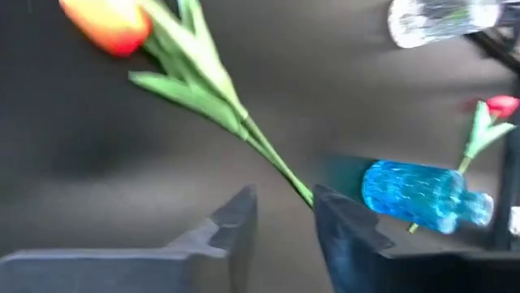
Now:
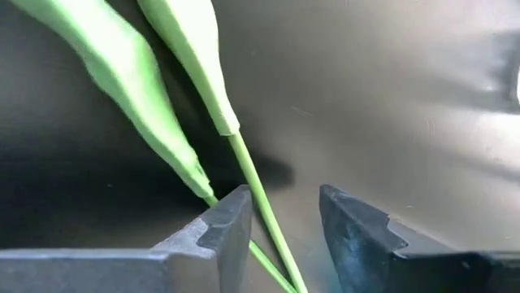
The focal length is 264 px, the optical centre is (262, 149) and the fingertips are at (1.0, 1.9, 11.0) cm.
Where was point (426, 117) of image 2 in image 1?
[361, 67]
